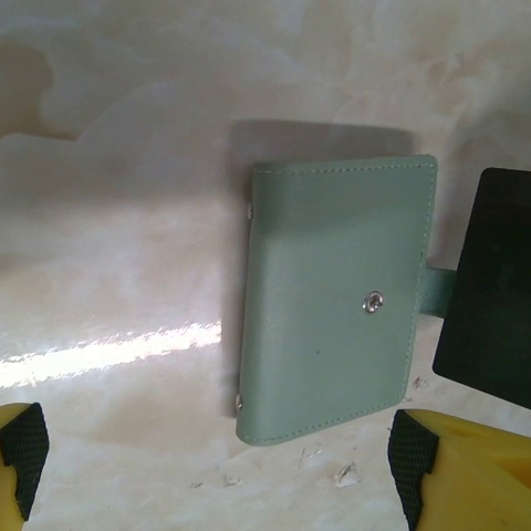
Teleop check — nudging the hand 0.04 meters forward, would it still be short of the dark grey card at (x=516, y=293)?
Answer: yes
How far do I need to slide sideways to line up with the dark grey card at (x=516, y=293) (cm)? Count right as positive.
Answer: +10.7
